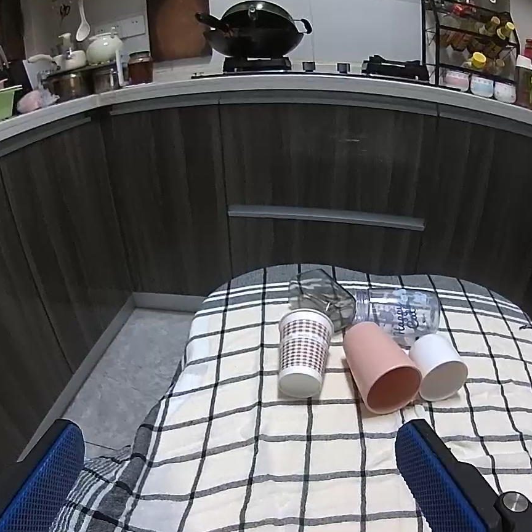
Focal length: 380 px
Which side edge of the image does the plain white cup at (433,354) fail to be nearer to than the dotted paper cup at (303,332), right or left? left
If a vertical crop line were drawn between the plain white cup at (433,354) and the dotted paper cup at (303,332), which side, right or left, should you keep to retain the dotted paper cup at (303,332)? left
